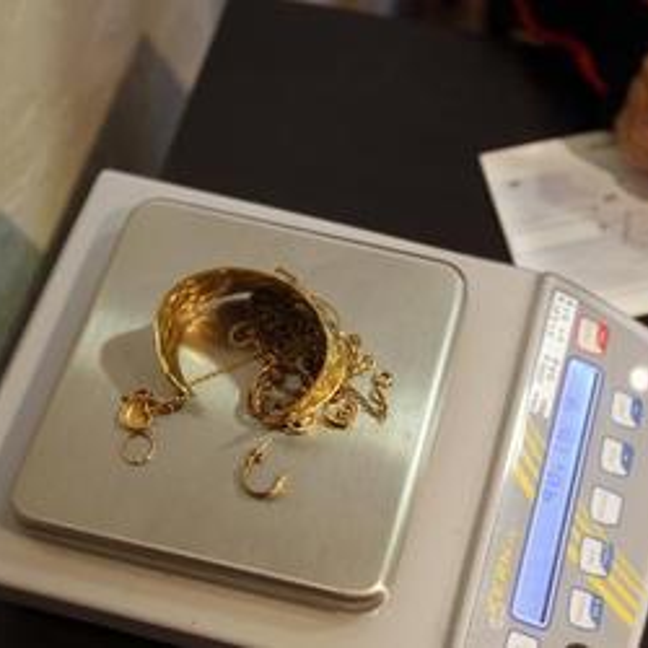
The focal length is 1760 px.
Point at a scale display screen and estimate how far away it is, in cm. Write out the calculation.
Position in the image: (555, 493)
Edge pixels: (527, 623), (584, 361)
Size in the image = √((584 - 527)² + (623 - 361)²) = 268 px
True size ≈ 9.0 cm
Distance = focal length · true size / size in the image = 1760 · 9.0 / 268 = 59.1 cm
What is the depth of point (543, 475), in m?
0.590
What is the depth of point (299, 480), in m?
0.556
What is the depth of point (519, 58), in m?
0.782
